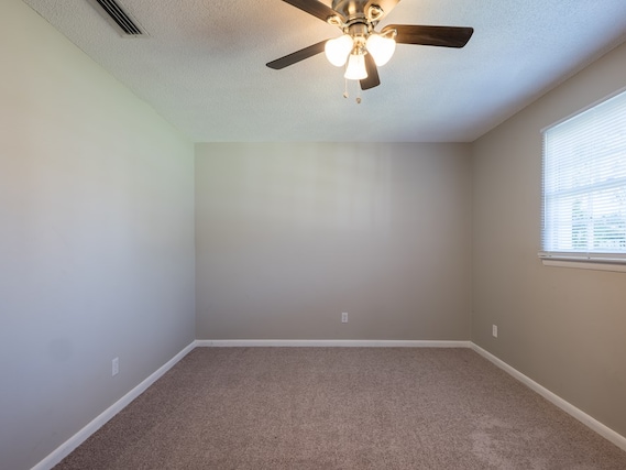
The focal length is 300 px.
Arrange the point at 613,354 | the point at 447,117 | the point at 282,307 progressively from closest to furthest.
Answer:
the point at 613,354 < the point at 447,117 < the point at 282,307

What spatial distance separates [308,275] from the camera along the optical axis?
11.8ft

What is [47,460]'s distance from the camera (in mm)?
1644

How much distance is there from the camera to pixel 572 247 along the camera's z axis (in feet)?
7.08

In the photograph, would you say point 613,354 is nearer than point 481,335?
Yes

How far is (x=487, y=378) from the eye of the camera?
2713 mm

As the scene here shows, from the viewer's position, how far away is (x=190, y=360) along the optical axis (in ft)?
10.4

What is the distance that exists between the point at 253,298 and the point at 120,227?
1717 millimetres

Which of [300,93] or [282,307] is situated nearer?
[300,93]

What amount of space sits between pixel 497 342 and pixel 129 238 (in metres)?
3.51

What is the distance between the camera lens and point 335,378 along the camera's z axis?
2.73m

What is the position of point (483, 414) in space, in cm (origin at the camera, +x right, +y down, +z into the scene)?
(122, 128, 214)

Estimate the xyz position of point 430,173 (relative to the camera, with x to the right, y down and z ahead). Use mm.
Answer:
(1395, -728, 3565)

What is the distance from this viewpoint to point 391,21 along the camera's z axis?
5.34ft

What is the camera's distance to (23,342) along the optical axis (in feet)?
5.02

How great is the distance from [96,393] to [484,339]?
3521mm

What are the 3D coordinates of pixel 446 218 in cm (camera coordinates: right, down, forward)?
(157, -19, 356)

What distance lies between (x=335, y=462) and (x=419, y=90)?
101 inches

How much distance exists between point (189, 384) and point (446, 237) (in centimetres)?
307

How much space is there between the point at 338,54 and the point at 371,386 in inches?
96.4

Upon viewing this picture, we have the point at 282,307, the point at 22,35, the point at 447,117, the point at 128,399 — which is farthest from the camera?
the point at 282,307

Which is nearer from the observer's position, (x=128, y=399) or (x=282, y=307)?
(x=128, y=399)

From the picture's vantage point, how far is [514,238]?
2.78 m
